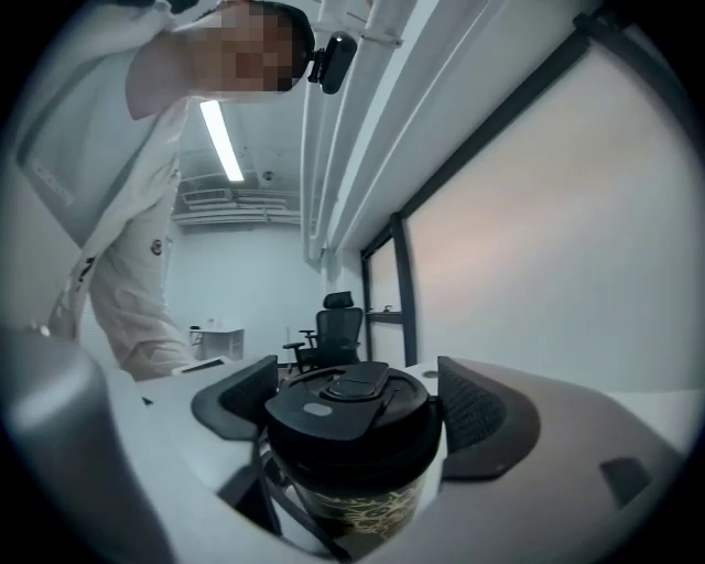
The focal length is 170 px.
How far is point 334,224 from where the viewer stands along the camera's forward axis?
1.821m

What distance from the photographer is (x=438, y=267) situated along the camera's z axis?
37.79 inches

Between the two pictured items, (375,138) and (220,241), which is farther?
(220,241)

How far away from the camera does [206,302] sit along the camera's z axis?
2310mm

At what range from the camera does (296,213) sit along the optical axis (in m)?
2.701

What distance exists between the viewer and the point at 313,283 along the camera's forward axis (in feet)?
9.447

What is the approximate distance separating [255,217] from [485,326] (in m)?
3.196

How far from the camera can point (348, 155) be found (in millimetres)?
917

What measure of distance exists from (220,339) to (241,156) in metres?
2.782

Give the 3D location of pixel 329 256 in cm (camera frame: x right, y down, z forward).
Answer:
(-39.0, -37.0, 256.1)

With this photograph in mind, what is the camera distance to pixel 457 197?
0.807 metres

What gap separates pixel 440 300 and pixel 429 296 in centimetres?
9.5

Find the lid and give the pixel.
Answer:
(349,412)

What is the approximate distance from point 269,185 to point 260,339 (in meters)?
2.550

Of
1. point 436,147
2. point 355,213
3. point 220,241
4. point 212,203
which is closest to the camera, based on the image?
point 436,147

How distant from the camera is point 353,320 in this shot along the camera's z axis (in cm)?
149.7

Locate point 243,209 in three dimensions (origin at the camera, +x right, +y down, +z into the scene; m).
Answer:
(-1.855, -1.172, 2.381)

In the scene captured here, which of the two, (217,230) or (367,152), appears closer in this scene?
(367,152)
